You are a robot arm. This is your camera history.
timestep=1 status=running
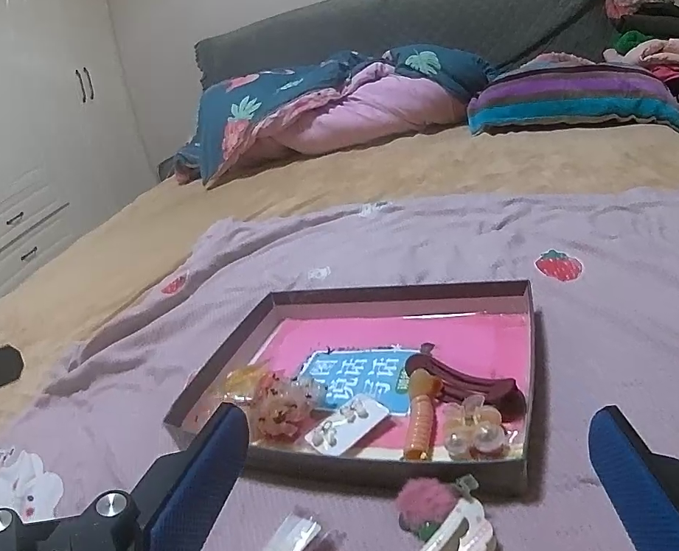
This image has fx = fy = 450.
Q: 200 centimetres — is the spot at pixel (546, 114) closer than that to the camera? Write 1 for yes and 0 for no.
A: 1
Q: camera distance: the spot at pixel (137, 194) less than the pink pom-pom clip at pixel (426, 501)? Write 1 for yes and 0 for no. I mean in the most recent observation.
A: 0
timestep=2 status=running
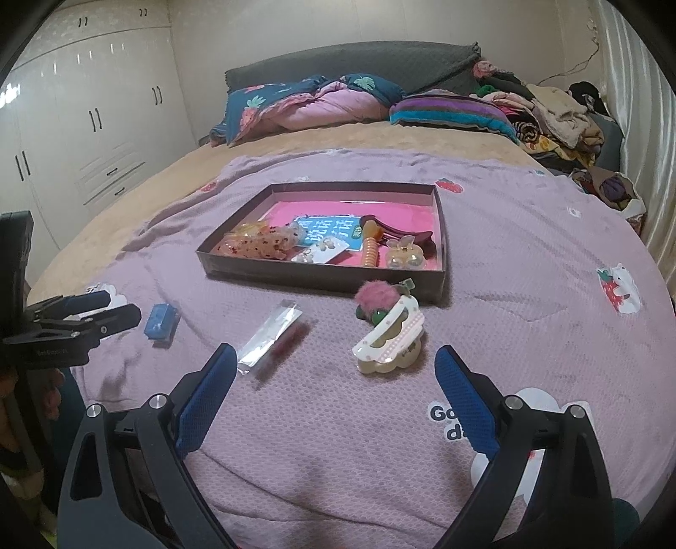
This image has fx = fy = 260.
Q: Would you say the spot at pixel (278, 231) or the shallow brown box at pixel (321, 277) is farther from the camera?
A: The spot at pixel (278, 231).
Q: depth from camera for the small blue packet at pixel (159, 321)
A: 24.4 centimetres.
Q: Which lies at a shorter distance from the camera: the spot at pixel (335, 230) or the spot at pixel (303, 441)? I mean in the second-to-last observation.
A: The spot at pixel (303, 441).
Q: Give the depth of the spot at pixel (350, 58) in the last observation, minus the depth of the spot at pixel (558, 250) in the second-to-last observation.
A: 98.1 centimetres.
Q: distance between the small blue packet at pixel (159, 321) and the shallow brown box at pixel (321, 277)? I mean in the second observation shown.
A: 19.4 centimetres.
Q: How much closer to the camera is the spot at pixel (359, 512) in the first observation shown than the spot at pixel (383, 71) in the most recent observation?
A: 121.1 centimetres.
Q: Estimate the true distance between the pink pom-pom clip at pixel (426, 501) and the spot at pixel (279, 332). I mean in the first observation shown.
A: 31.3 centimetres.
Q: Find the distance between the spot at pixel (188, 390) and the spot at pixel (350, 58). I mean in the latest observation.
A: 226.9 centimetres.
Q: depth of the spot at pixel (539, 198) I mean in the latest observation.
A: 38.7 centimetres.
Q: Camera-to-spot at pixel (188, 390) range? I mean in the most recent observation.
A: 7.4 centimetres.
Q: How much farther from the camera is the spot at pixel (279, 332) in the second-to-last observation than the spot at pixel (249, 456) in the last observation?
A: 37.3 centimetres.
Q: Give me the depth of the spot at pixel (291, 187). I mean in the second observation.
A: 46.0 centimetres.
